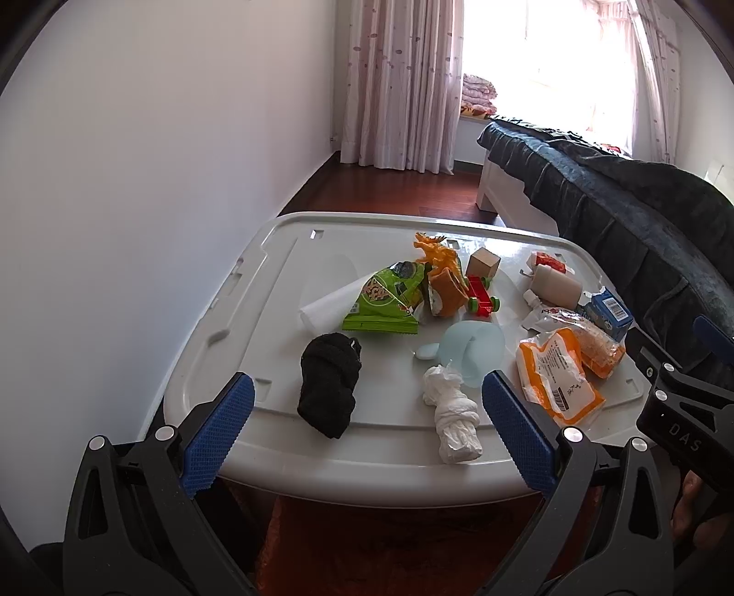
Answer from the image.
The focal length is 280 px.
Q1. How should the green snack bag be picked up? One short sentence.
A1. Pinch it gently by an edge so the bag doesn't burst and its contents aren't crushed.

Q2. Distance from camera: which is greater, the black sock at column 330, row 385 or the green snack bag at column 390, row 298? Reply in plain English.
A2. Between the green snack bag at column 390, row 298 and the black sock at column 330, row 385, the one that lies farther from the camera is the green snack bag.

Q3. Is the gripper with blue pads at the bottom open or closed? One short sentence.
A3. The gripper is open, with its two blue pads spread wide apart.

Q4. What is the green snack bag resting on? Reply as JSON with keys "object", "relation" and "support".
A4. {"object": "green snack bag", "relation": "on", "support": "white plastic surface"}

